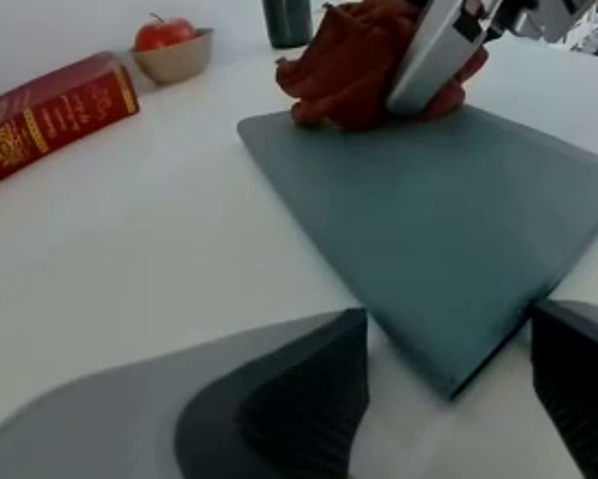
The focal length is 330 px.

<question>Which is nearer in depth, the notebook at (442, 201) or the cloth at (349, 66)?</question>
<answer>I'd say the notebook.</answer>
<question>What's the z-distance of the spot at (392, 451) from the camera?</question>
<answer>It's 0.095 meters away.</answer>
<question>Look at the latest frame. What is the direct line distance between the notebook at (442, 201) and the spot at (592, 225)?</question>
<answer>Approximately 0.074 meters.</answer>
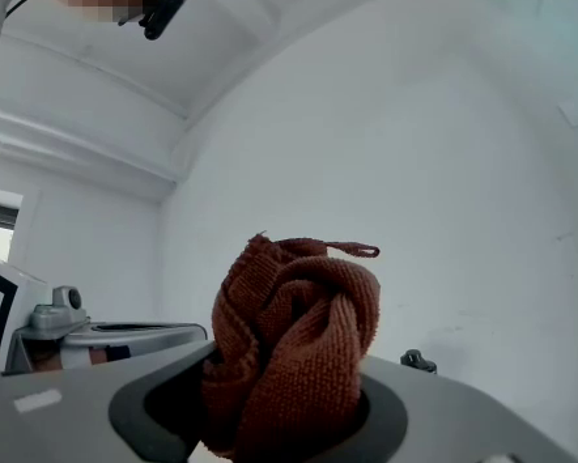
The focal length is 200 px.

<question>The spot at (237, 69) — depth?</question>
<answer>Roughly 1.474 meters from the viewpoint.</answer>
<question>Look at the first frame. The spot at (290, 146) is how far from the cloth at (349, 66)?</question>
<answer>I get 0.065 meters.</answer>
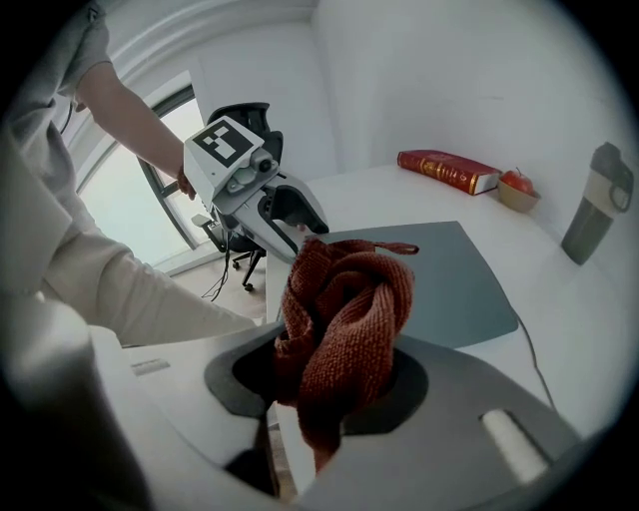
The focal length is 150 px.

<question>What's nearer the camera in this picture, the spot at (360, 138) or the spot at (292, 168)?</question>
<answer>The spot at (360, 138) is closer.</answer>
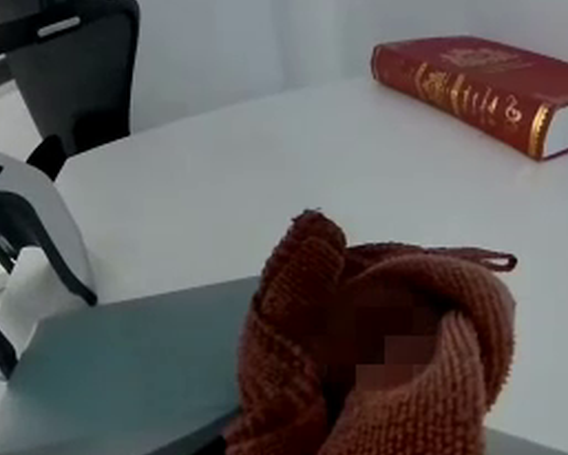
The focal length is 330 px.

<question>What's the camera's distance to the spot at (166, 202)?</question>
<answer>The depth is 0.277 meters.</answer>
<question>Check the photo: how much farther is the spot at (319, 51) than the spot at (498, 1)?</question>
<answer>0.624 meters farther.</answer>
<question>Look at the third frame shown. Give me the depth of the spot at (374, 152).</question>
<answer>Approximately 0.776 meters.</answer>
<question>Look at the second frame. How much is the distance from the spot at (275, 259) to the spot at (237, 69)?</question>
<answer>Somewhere around 2.062 meters.</answer>
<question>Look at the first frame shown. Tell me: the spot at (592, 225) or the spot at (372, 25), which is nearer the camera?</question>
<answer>The spot at (592, 225) is nearer.</answer>
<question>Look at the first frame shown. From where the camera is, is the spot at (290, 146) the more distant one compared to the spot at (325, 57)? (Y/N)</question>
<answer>Y.</answer>
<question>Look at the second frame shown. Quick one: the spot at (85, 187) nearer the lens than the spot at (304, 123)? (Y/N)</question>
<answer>N.</answer>
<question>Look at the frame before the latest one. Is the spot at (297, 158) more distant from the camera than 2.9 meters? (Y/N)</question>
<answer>N.</answer>
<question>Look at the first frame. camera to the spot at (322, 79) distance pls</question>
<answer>0.187 meters from the camera.</answer>
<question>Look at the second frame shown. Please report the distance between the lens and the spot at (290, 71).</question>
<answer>Its depth is about 0.916 meters.</answer>
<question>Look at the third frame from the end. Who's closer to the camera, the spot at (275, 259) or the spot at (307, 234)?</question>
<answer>That's the spot at (275, 259).</answer>
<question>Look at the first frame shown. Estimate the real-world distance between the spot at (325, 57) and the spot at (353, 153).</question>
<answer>0.063 meters</answer>
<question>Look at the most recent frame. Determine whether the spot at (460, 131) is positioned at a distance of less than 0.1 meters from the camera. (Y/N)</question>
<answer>N.</answer>
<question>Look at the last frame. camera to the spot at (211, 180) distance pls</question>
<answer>0.293 meters from the camera.</answer>
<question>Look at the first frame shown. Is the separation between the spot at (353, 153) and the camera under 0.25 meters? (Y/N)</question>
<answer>Y.</answer>
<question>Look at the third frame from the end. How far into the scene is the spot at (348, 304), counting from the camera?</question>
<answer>0.071 meters or so.</answer>
